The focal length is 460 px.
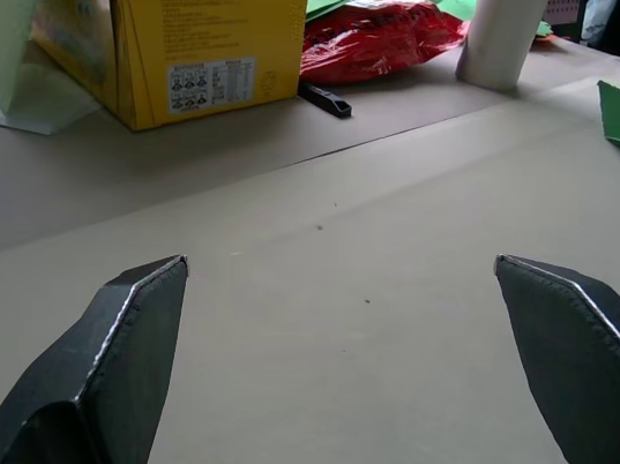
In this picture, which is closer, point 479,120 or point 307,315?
point 307,315

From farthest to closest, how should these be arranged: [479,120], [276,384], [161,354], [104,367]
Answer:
[479,120] → [276,384] → [161,354] → [104,367]

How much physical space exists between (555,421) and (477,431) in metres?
0.099

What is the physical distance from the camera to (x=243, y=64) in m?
0.337

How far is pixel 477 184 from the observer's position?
309 mm

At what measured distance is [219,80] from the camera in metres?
0.331

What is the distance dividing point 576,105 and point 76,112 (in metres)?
0.450

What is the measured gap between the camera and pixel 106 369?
0.062m

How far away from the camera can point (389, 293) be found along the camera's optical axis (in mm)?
222

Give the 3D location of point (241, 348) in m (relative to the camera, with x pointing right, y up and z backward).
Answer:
(-0.028, -0.048, -0.188)

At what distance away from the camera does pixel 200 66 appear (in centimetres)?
31.5

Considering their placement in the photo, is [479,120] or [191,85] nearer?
[191,85]

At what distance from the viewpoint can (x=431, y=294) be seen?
0.736ft

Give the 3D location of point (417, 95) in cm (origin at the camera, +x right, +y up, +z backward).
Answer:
(10.2, 13.0, -43.4)

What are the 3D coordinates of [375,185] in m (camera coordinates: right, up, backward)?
(0.043, 0.030, -0.298)

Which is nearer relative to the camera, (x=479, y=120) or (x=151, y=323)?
(x=151, y=323)

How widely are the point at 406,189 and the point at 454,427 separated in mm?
163

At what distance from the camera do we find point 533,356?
8.8 cm

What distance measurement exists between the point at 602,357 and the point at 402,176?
24.9 cm

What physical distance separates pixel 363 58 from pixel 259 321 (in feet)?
1.008

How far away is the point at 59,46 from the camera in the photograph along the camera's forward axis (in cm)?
36.3

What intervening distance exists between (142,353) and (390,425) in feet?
0.396

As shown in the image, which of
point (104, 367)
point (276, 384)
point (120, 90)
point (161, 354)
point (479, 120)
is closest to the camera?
point (104, 367)
